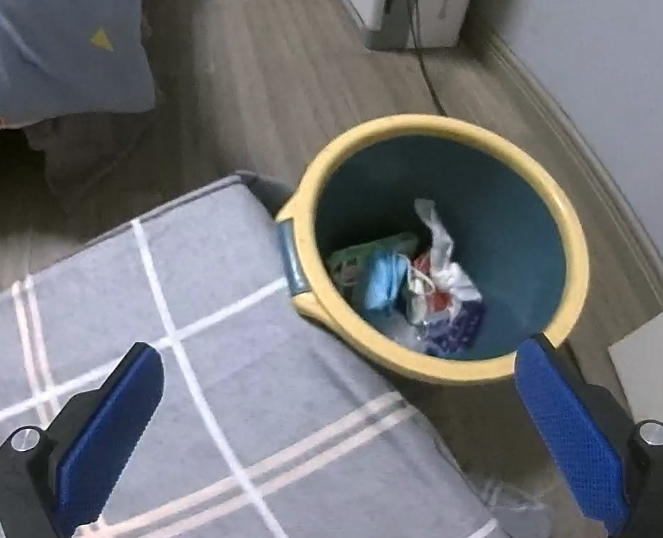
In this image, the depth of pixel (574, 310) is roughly 0.319 m.
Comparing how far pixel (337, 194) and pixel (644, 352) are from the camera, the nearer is pixel (337, 194).
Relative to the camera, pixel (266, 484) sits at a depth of 0.278 m.
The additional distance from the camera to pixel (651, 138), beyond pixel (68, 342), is 0.237 m.
